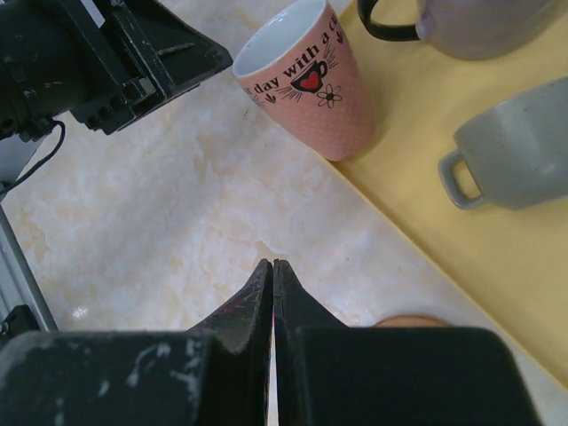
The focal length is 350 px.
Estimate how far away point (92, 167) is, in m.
0.39
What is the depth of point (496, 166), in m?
0.18
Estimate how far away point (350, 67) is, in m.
0.20
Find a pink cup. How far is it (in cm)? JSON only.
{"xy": [295, 68], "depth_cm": 17.9}
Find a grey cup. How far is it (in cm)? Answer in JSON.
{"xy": [513, 145], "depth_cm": 17.0}
